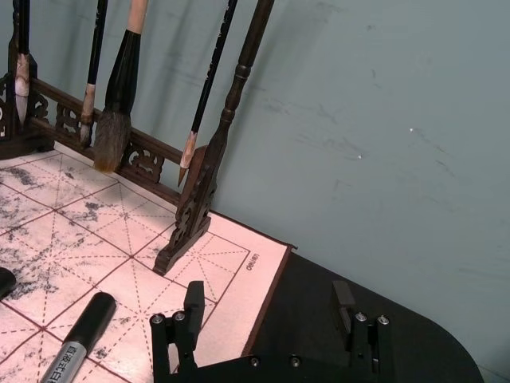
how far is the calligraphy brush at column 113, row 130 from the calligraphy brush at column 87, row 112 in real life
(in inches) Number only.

1.9

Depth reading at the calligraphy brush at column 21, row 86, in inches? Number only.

13.0

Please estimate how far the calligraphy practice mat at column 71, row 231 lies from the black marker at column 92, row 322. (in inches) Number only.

4.8

